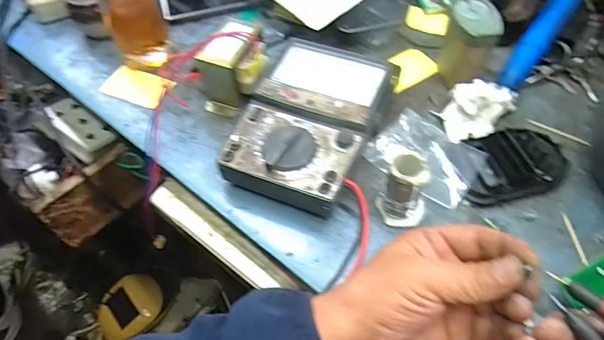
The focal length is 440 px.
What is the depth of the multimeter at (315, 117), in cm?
41.1
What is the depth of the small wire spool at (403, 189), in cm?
36.1
